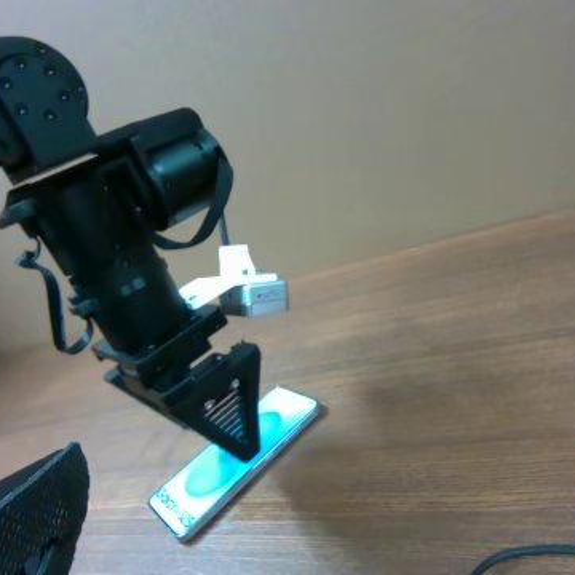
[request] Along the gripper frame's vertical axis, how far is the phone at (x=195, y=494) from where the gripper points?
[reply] down 23.4 cm
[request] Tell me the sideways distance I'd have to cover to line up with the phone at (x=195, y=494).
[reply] left 11.0 cm
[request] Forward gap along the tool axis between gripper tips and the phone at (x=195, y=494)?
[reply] 21.7 cm
